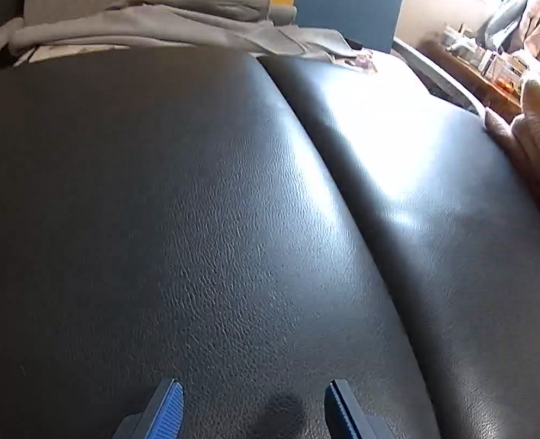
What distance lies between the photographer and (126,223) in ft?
0.601

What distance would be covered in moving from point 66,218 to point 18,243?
34mm

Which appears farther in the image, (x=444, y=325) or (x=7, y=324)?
(x=444, y=325)

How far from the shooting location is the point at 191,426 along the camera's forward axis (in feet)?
0.371

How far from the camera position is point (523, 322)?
20.1 cm

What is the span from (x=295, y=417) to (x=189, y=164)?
17.4 centimetres

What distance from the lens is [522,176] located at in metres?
0.431

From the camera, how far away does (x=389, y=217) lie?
0.232 m

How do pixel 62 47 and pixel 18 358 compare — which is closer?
pixel 18 358

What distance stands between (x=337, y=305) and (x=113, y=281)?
117 mm

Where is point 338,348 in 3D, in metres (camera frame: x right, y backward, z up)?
(0.034, -0.152, -0.062)

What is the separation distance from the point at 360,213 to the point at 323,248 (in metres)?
0.050

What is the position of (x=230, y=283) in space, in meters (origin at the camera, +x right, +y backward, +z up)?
(-0.020, -0.167, -0.032)

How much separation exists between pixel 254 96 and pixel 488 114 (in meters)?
0.484

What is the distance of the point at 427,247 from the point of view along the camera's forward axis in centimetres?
22.2

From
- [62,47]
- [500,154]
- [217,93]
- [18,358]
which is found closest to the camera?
[18,358]

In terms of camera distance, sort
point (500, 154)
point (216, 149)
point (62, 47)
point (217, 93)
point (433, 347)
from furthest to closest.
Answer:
1. point (62, 47)
2. point (500, 154)
3. point (217, 93)
4. point (216, 149)
5. point (433, 347)

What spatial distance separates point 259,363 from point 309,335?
0.030 metres

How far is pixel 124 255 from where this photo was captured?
0.168 metres

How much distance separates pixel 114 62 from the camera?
0.357m

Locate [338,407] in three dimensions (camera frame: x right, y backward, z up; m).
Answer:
(0.024, -0.096, -0.060)

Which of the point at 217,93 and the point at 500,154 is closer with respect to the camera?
the point at 217,93

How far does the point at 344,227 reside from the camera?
0.704 ft
